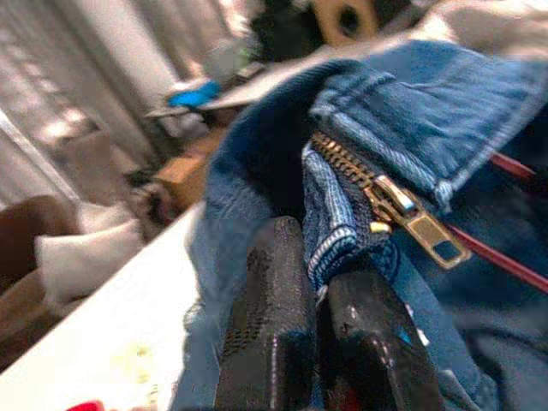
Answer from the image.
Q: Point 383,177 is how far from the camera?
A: 80 millimetres
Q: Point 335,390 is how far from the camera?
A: 63 millimetres
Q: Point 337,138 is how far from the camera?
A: 92 millimetres
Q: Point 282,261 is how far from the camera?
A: 69 millimetres
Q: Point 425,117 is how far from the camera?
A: 89 millimetres
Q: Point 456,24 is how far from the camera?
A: 570 millimetres
